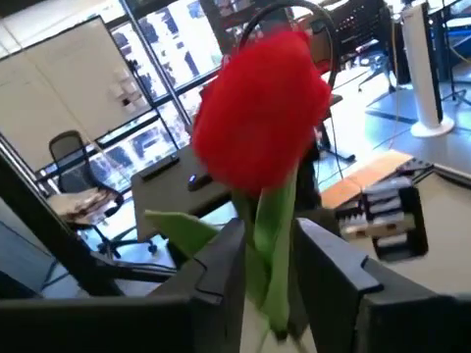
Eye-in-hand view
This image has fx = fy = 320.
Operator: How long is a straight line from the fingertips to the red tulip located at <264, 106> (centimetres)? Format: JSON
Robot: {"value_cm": 4}
